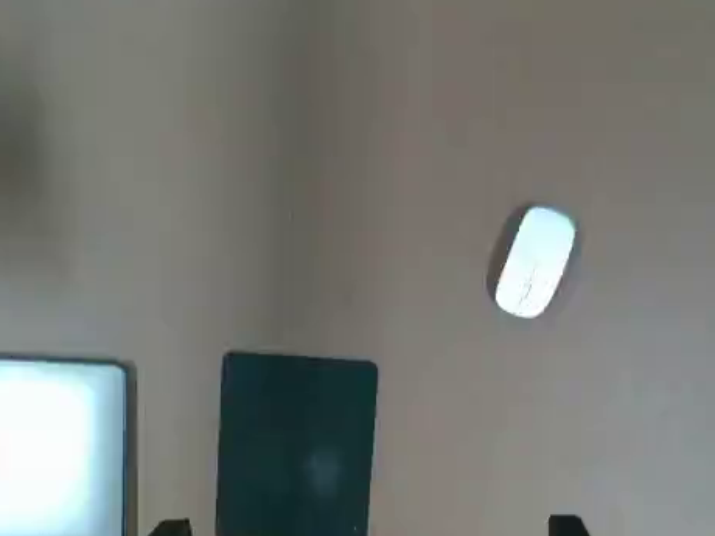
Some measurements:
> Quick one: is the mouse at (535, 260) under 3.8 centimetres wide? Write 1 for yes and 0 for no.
0
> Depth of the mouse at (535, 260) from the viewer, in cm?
60.6 centimetres.
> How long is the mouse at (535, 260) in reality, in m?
0.114 metres.
